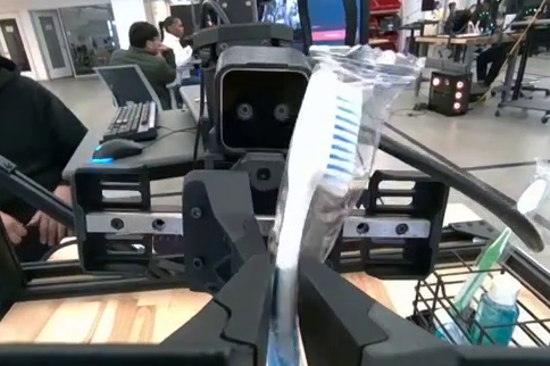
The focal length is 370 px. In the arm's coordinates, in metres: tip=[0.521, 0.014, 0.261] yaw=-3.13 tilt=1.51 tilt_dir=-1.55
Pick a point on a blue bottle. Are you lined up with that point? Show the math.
Blue bottle: pixel (499, 312)
Spot straight below the gripper: (283, 267)
Gap right in the picture ≈ 0.212 m
Gap up in the picture ≈ 0.183 m (as if seen from straight overhead; perspective puts the point's pixel below the landing spot)
Picture right, in the arm's axes = (cos(yaw), sin(yaw)) = (cos(-3.13), sin(-3.13)) = (-1.000, -0.012)
Picture up, in the arm's axes = (-sin(yaw), cos(yaw)) = (0.012, -1.000)
Move = gap right × picture right + gap up × picture up = 0.212 × (-1.000, -0.012) + 0.183 × (0.012, -1.000) = (-0.210, -0.186) m
New position = tip + move = (0.521, 0.014) + (-0.210, -0.186) = (0.311, -0.172) m
Distance to move = √((-0.210)² + (-0.186)²) = 0.281 m
Lined up (within 0.02 m)? 0.281 ≥ 0.02, so no
